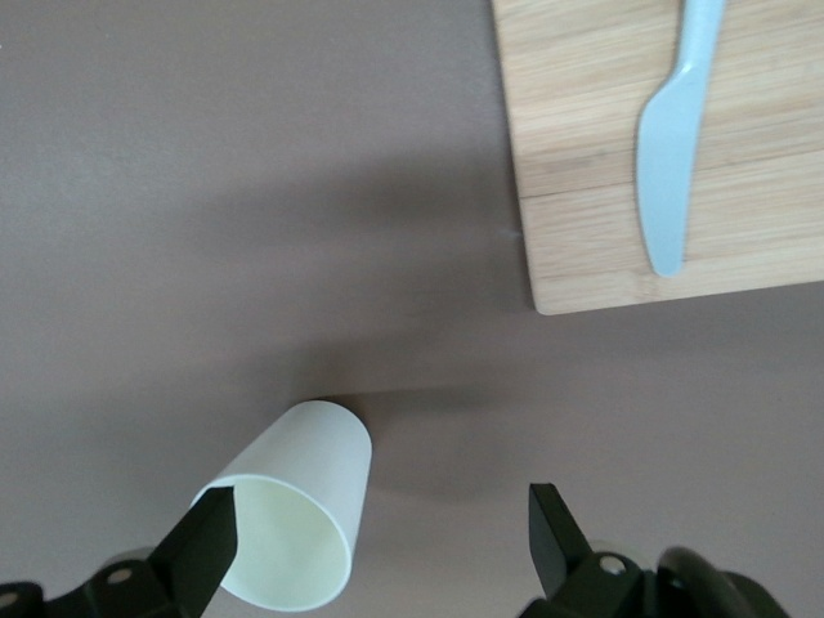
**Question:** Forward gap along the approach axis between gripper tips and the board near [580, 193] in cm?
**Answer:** 6.2 cm

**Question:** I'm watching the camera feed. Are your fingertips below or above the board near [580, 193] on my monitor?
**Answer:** below

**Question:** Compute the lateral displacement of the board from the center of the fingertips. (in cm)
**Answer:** right 8.3 cm

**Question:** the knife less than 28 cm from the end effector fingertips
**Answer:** yes

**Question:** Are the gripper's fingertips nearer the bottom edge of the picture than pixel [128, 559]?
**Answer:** no

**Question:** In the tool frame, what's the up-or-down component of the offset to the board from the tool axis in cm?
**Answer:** up 10.4 cm

